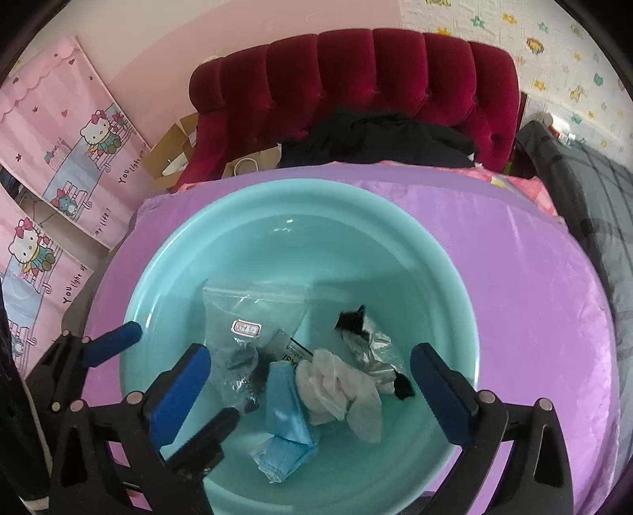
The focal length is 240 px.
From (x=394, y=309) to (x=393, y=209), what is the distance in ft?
0.257

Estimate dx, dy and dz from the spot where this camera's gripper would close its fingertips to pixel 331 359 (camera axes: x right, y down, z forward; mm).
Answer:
(13, 27, 45)

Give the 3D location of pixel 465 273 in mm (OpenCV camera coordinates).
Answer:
(158, -2, 214)

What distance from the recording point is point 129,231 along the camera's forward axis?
365 mm

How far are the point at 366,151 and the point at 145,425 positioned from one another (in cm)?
63.0

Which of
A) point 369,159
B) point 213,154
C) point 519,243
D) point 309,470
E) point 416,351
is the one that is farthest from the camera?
point 213,154

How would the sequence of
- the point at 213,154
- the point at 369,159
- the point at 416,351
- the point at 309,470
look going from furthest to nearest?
the point at 213,154 → the point at 369,159 → the point at 309,470 → the point at 416,351

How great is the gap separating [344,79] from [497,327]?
2.631 feet

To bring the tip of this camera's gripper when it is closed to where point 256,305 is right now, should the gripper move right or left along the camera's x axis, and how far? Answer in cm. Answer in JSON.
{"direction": "left", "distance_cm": 5.1}

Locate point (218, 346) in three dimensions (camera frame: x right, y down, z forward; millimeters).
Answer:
(-85, 65, 204)

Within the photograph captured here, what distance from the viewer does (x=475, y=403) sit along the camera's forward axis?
0.061 m

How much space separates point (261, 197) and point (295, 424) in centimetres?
19.1

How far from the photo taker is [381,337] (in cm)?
18.4

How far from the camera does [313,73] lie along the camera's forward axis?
1.958ft

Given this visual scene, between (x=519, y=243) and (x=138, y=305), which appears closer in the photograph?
(x=138, y=305)

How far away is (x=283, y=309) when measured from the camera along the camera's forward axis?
0.229 meters

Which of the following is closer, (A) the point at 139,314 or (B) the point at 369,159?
(A) the point at 139,314

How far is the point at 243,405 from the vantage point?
0.196 metres

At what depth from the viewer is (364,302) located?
8.47 inches

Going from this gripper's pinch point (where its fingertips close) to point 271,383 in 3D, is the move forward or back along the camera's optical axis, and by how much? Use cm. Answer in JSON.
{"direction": "forward", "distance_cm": 5.3}

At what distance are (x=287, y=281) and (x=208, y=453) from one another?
7.03 inches

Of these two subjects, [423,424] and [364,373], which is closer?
[423,424]

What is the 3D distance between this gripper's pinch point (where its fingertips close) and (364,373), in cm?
7.2

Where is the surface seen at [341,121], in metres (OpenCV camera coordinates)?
(0.078, -0.408, 0.551)

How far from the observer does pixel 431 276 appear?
14.2 cm

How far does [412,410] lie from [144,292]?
0.775 ft

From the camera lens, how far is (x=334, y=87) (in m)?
0.625
